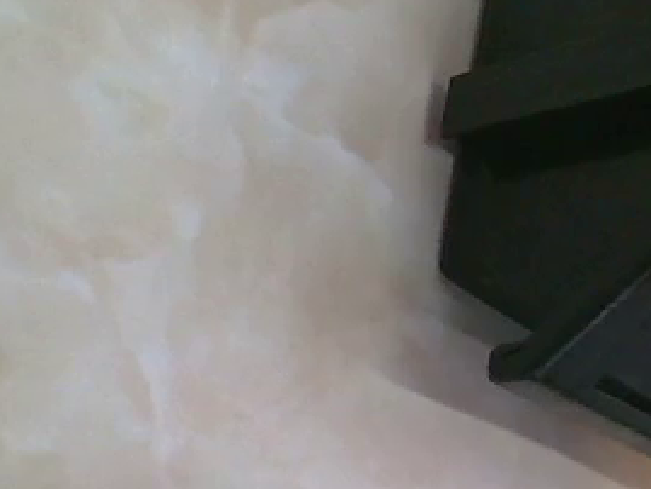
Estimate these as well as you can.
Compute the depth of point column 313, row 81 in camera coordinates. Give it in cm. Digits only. 16.9
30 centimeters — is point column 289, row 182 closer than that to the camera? yes
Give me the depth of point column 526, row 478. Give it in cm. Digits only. 19.9
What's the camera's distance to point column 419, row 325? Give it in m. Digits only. 0.181
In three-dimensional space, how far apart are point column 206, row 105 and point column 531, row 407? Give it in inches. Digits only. 4.0
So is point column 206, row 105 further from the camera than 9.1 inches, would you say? no
